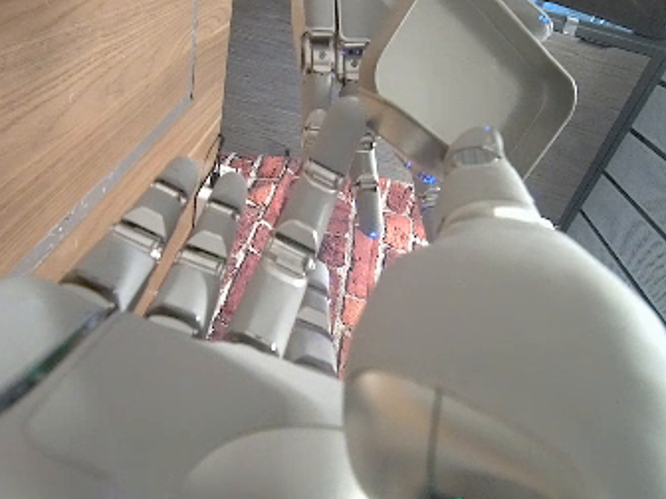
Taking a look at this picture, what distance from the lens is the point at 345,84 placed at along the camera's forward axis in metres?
0.280

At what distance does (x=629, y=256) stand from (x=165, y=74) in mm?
1931

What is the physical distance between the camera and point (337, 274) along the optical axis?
887mm

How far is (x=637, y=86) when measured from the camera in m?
1.924

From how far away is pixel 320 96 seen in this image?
0.890 feet

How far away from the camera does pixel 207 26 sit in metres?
0.669

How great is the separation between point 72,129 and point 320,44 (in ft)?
0.772

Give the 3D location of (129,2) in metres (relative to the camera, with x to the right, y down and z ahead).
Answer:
(-0.201, -0.225, 0.413)

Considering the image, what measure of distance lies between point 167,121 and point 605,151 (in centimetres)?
209.8

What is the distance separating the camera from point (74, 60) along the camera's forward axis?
34.4 centimetres

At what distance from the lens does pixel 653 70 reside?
1.877 metres

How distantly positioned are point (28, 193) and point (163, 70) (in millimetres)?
274

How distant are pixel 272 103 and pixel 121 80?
1.622m

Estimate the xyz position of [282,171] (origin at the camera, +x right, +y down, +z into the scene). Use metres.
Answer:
(-0.134, -0.186, 1.111)

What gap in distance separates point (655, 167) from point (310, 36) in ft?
6.627

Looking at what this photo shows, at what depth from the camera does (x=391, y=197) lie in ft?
3.817

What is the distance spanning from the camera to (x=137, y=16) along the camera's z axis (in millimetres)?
435

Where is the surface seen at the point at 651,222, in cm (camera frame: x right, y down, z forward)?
(121.4, -9.8, 179.9)
